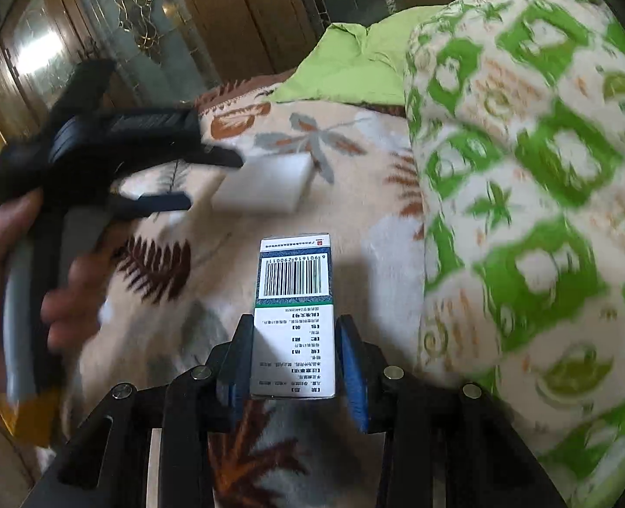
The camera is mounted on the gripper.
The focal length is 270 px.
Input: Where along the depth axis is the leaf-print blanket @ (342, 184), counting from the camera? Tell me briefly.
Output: Approximately 213 millimeters.
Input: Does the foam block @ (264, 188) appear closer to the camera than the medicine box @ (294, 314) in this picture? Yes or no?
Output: No
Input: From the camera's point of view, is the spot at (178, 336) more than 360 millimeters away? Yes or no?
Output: No
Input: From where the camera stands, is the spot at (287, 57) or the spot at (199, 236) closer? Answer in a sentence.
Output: It's the spot at (199, 236).
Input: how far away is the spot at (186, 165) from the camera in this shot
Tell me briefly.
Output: 331 millimeters or so.
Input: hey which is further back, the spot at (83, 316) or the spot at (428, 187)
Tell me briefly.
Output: The spot at (428, 187).
